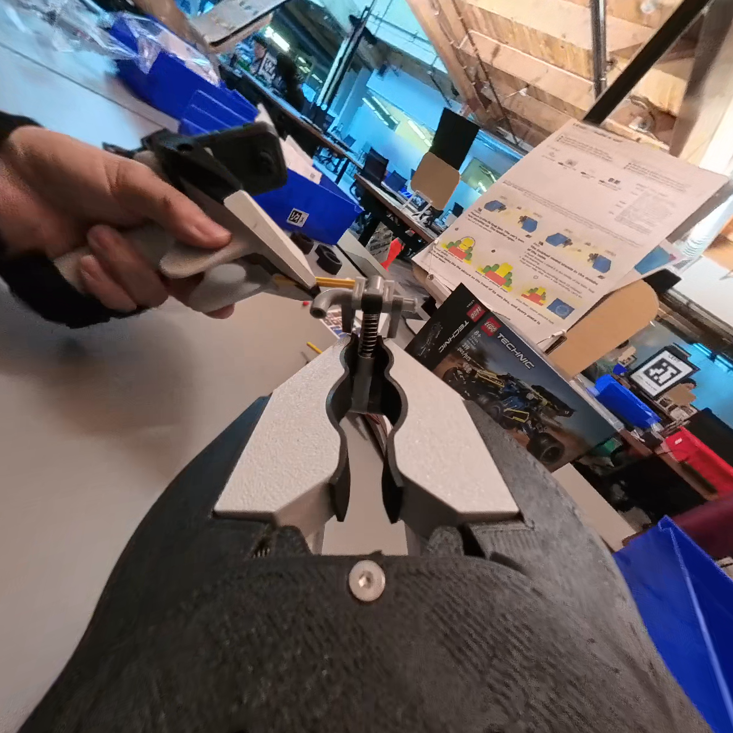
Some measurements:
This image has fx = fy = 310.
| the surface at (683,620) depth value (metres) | 0.216 |
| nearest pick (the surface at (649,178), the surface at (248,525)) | surface at (248,525) |
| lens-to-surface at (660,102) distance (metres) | 3.694 |
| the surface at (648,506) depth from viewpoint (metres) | 1.551 |
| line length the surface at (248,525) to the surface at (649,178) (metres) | 0.762 |
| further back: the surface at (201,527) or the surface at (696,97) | surface at (696,97) |
